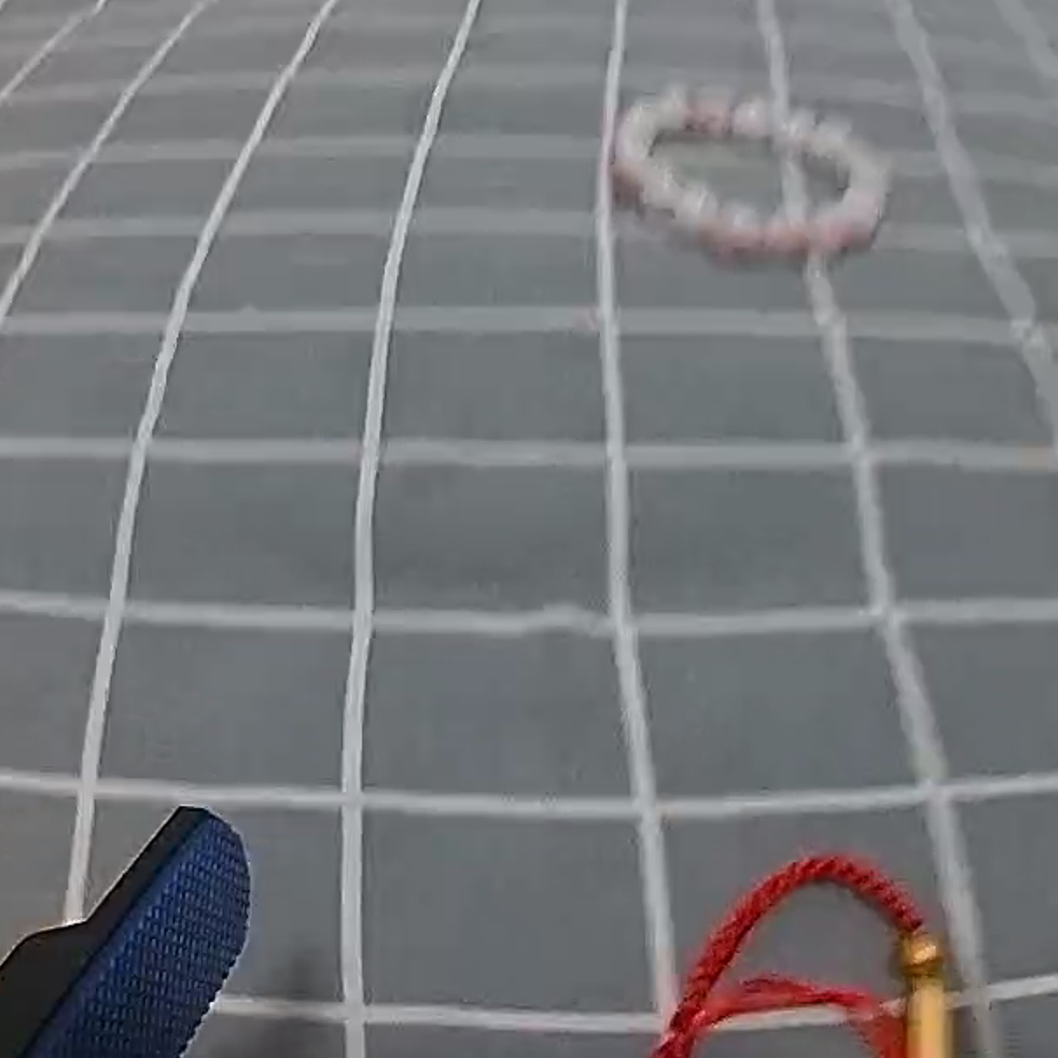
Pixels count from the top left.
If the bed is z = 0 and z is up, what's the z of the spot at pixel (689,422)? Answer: It's 0.000 m up.
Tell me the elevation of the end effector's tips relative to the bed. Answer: I'd estimate 0.043 m.
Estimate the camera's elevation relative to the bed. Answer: It's 0.168 m up.
